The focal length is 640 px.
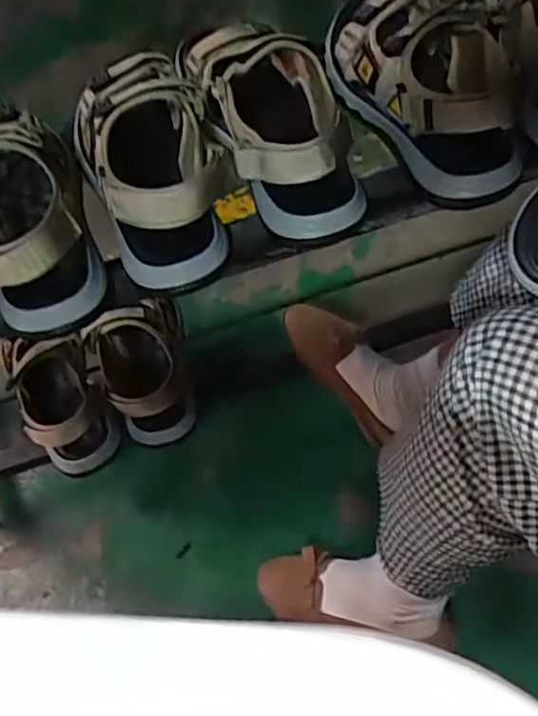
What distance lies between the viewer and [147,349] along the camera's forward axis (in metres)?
0.825

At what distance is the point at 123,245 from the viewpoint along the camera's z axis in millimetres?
530

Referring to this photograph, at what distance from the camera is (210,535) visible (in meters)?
0.866

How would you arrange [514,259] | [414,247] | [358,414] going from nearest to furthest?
[514,259]
[358,414]
[414,247]

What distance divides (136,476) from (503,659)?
0.516 metres

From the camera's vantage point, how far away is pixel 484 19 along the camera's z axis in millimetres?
572

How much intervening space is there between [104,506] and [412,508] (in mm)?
520

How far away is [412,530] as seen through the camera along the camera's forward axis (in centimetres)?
51.2

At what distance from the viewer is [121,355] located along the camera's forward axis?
81.6 cm

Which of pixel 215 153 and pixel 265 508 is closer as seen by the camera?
pixel 215 153

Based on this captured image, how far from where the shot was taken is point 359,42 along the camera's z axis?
61.3cm

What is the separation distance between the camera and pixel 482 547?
0.469 meters

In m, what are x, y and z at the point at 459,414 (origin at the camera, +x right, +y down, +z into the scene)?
(0.127, 0.038, 0.431)

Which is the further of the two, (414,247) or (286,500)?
(414,247)

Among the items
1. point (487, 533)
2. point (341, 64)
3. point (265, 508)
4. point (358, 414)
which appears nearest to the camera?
point (487, 533)

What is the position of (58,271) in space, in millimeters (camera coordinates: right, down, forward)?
(-172, -70, 518)

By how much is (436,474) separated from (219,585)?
46.0 centimetres

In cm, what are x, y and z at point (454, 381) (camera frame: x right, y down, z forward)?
(12.5, 1.6, 43.4)

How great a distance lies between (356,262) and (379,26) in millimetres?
419

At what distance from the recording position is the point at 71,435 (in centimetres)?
72.8

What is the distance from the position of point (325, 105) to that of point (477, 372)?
0.282 m

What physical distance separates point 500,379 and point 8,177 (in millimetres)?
479

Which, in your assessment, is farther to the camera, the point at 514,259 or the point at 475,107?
the point at 475,107
